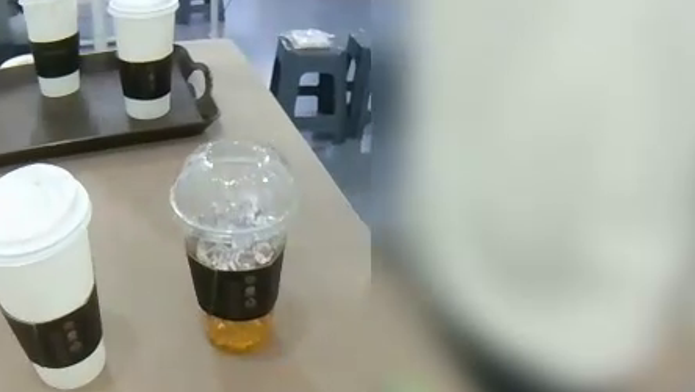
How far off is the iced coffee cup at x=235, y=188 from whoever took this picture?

14.6 in.

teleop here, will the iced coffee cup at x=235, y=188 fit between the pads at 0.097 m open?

Yes.

